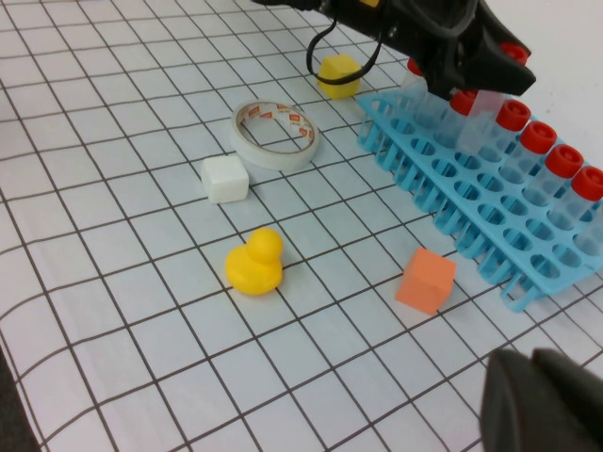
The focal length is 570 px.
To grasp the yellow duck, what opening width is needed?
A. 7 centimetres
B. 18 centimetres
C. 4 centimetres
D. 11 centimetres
C
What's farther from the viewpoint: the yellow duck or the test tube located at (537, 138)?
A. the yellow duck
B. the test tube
B
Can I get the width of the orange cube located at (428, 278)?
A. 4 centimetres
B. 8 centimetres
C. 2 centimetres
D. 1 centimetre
A
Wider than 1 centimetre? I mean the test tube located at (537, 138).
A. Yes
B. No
A
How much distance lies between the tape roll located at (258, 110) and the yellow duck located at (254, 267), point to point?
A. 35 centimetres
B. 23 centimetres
B
